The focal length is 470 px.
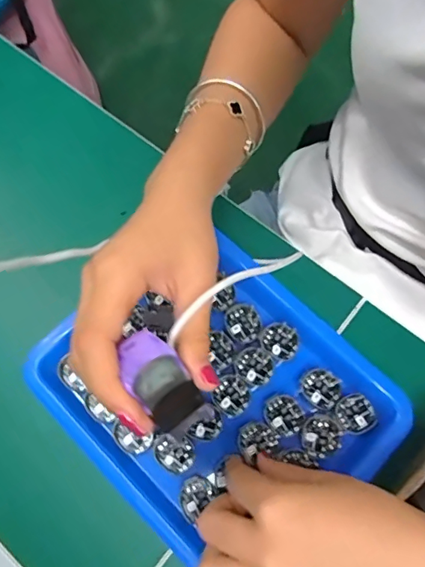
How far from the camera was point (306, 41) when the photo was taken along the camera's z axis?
351 millimetres

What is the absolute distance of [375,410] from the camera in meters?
0.324

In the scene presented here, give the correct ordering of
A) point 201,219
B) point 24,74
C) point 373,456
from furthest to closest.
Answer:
1. point 24,74
2. point 373,456
3. point 201,219

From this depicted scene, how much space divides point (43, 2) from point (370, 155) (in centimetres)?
78.7

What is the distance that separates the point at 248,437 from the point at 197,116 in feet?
0.703

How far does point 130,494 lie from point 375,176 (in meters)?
0.278

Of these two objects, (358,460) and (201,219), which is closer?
(201,219)

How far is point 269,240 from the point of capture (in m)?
0.382

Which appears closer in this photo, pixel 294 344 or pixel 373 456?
pixel 373 456

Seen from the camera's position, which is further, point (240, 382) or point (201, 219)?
point (240, 382)

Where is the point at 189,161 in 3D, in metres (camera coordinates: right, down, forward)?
(-0.015, -0.069, 0.275)

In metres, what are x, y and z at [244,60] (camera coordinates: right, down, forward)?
(0.020, -0.150, 0.326)

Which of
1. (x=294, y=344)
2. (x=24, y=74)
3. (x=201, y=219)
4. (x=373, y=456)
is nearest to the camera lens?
(x=201, y=219)

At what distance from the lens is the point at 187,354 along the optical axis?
0.228 m

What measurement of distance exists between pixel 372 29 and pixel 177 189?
121 millimetres

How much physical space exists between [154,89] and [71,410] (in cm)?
112.0

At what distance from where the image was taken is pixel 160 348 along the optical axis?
20.9 centimetres

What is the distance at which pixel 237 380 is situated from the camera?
333mm

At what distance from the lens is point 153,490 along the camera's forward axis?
0.305 meters

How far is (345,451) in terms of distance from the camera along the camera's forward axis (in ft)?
1.032

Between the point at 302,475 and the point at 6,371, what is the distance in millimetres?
385

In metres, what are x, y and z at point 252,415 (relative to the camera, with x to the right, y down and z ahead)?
(0.026, 0.093, 0.325)

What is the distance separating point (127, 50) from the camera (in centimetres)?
132.1
